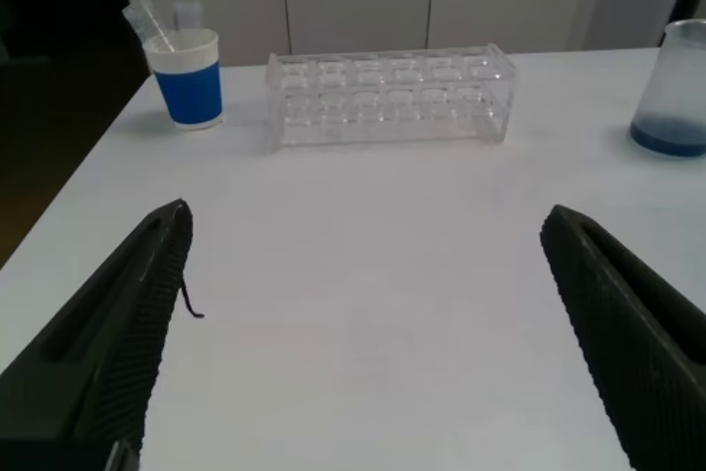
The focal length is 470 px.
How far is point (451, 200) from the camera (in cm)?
40.3
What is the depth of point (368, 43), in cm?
132.9
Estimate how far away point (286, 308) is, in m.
0.32
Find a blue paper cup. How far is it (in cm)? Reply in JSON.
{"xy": [185, 69], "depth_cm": 47.5}
